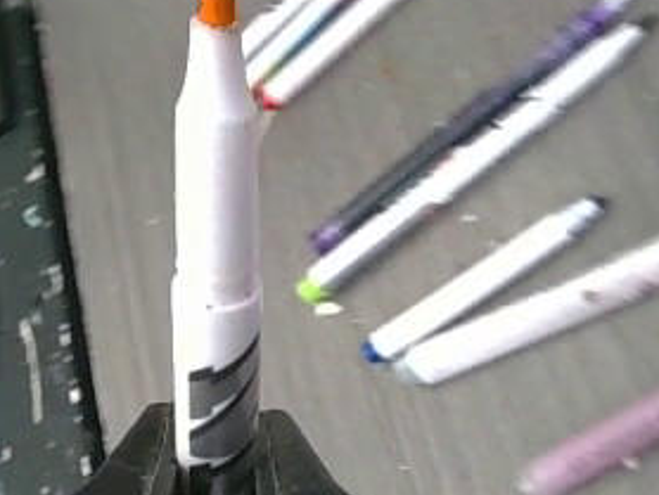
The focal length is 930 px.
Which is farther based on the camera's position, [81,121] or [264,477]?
[81,121]

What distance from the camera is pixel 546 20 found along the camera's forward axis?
297 millimetres

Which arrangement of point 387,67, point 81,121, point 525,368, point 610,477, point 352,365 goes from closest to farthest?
point 610,477 < point 525,368 < point 352,365 < point 387,67 < point 81,121

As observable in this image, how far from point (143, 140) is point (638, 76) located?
20.3 centimetres

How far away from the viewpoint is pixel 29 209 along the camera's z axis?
42.9cm

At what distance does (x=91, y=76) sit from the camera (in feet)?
1.394

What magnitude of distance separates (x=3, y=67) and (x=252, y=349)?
1.286ft

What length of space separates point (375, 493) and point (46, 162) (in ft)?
0.778

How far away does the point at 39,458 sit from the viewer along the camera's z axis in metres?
0.385

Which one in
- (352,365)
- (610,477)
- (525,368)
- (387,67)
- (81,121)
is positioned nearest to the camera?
(610,477)

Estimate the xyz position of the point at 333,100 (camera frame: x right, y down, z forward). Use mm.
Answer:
(0, -52, 338)

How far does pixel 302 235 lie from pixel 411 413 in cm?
7.7

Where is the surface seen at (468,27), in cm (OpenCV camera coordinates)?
(4.4, -7.1, 31.3)

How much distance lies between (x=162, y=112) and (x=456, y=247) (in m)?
0.155

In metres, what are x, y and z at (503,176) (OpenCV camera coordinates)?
(0.052, -0.021, 0.292)

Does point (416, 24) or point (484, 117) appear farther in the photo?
point (416, 24)

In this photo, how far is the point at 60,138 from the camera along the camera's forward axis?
42.8 cm

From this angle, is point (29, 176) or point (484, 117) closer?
point (484, 117)

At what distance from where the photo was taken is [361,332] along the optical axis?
0.308 meters

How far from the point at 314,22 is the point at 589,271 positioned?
0.452 feet

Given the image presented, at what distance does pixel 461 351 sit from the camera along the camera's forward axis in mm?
277

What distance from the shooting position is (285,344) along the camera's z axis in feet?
1.064

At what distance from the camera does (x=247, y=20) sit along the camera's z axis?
14.69 inches
